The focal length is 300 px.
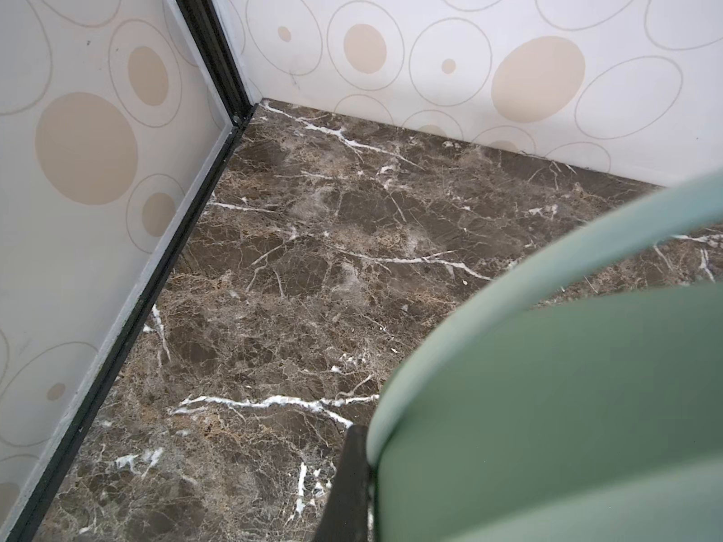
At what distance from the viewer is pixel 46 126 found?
0.29 m

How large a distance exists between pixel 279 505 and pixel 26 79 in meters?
0.42

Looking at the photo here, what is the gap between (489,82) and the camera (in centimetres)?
39.0

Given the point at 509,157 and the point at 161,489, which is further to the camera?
the point at 509,157

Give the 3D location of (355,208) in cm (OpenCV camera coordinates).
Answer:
(-0.7, -8.0, 41.9)

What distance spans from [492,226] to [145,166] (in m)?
0.46

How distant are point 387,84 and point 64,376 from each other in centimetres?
52.1

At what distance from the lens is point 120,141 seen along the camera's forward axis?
1.182 feet

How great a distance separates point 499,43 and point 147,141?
44.4 centimetres

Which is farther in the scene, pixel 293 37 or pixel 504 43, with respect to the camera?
pixel 293 37

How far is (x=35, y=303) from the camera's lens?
1.026 feet

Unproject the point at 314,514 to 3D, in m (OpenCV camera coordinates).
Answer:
(-0.044, 0.217, 0.292)

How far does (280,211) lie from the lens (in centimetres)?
41.9

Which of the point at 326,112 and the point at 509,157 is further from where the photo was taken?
the point at 326,112

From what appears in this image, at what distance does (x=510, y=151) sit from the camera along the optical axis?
1.510 ft

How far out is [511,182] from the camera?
0.43 m

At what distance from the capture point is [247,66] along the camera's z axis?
1.530 ft
